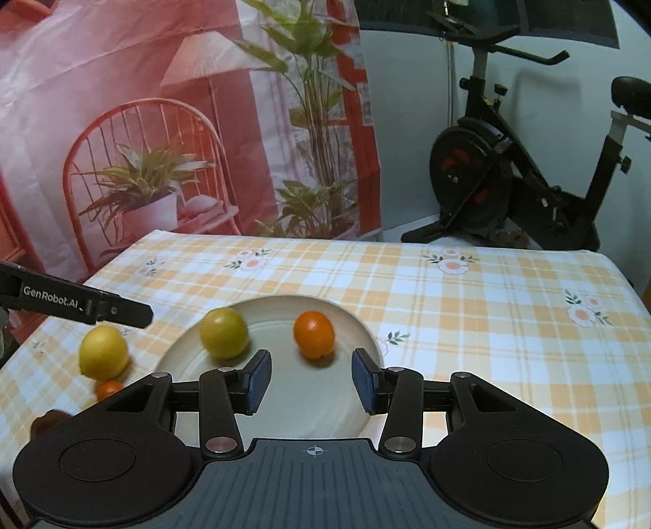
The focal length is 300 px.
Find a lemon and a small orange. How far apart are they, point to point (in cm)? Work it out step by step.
Lemon: at (104, 352), depth ≈ 24.9 cm
Small orange: at (314, 335), depth ≈ 24.4 cm
Difference across the image ≈ 21.3 cm
Depth difference = 24.9 - 24.4 = 0.5 cm
Distance = √(difference across the image² + depth difference²) = √(21.3² + 0.5²) = 21.3 cm
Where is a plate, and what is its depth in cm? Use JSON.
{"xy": [285, 403], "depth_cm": 22.5}
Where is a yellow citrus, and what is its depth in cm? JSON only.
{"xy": [224, 333], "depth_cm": 25.4}
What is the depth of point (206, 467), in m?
0.049
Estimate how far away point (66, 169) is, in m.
0.474
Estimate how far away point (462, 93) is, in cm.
115.7
